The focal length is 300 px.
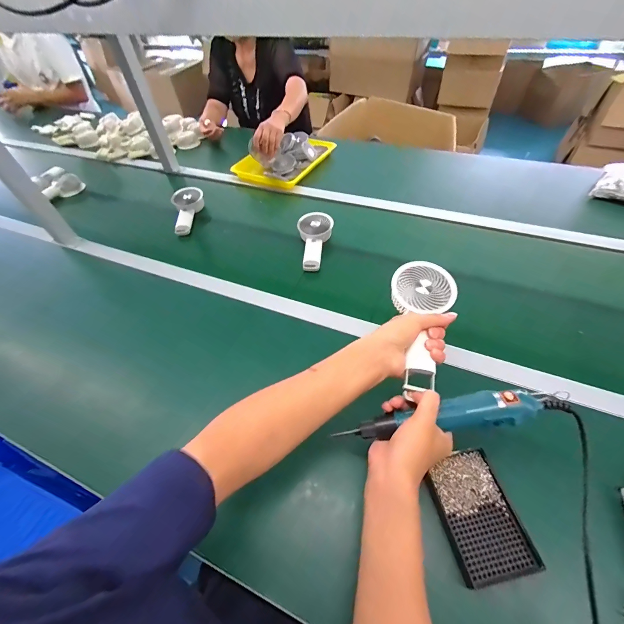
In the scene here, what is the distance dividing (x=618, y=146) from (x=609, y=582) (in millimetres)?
2545

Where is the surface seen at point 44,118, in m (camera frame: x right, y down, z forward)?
(-1.447, -1.047, 1.605)

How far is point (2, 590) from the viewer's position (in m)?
0.175

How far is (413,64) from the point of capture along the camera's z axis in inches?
79.95

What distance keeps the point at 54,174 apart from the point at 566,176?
1.640 m

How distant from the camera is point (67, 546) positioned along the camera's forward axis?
212 millimetres

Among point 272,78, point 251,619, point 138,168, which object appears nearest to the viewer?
point 251,619

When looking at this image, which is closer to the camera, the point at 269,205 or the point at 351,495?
the point at 351,495

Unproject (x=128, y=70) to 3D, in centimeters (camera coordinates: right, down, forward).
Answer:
(-53.9, -71.1, 87.4)

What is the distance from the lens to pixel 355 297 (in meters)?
1.044

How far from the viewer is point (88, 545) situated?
0.216m

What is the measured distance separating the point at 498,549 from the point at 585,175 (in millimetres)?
1004

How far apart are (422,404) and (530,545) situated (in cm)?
21.8

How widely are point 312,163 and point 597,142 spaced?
2.108 m

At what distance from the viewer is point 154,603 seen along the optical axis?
22.8 centimetres

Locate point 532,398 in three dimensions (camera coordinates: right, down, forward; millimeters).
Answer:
(252, 99, 339)

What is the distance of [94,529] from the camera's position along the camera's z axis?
22.8 centimetres

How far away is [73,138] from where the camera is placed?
1.229 meters

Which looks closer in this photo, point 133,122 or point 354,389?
point 354,389

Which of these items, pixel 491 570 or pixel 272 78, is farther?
pixel 272 78

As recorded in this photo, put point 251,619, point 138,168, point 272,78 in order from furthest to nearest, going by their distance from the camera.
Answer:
1. point 272,78
2. point 138,168
3. point 251,619

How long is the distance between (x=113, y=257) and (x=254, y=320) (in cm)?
41.8

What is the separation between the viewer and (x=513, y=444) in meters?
0.407
